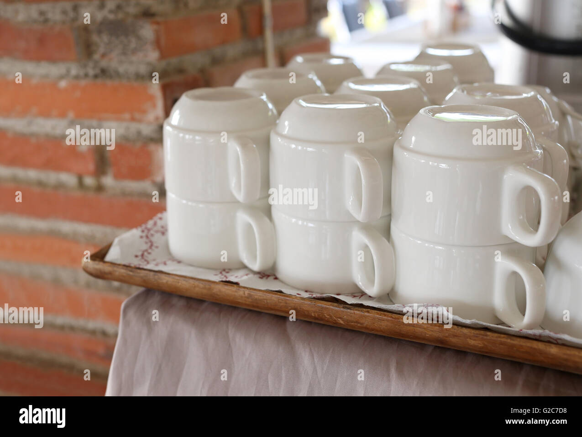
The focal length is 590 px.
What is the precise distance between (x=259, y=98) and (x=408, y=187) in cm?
18

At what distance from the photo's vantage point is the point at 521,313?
0.48 m

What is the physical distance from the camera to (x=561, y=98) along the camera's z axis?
1.04 metres

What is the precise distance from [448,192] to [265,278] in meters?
0.20

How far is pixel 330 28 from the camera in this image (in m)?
4.32

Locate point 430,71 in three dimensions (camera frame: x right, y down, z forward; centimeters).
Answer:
(16, -17, 68)

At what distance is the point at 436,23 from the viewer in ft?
17.4

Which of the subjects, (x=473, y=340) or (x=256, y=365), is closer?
(x=473, y=340)

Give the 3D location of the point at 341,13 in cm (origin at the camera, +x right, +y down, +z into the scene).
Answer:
(40, -162, 467)

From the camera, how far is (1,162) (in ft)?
2.96

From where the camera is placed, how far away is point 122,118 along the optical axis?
78 cm

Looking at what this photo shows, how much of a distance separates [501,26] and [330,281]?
2.16ft

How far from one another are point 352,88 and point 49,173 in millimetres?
503

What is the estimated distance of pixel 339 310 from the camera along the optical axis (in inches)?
19.6

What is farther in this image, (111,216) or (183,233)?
(111,216)

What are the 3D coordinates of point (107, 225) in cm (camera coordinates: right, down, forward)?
(-27, 1, 86)

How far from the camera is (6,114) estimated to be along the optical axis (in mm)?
867

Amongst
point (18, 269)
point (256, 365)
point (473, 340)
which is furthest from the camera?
point (18, 269)

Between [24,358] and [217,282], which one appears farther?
[24,358]

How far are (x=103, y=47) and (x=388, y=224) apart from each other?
47cm

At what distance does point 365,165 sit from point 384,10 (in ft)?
17.7

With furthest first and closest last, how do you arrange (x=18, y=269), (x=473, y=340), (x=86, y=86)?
(x=18, y=269), (x=86, y=86), (x=473, y=340)

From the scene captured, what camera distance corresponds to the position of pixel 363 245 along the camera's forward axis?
512 millimetres
